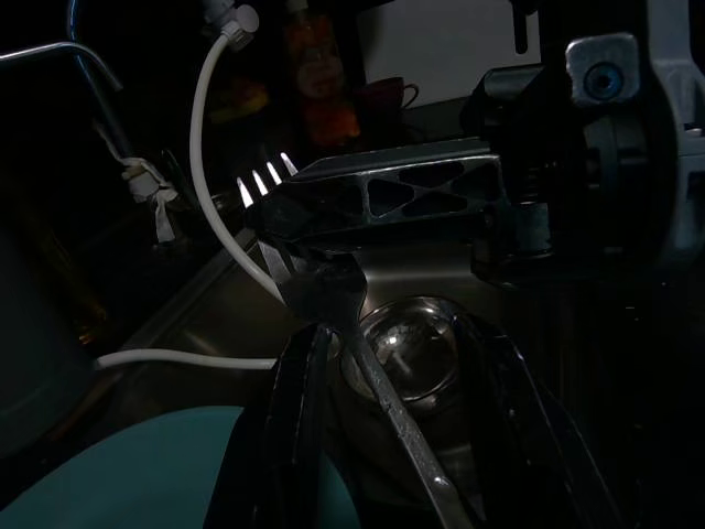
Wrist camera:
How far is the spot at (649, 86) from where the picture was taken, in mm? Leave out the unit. 96
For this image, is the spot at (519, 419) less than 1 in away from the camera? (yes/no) no
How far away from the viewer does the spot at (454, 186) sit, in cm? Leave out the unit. 12.3
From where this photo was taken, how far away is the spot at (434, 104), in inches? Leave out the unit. 33.3
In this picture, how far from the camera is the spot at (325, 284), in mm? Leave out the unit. 133
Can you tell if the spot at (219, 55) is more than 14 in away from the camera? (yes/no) yes
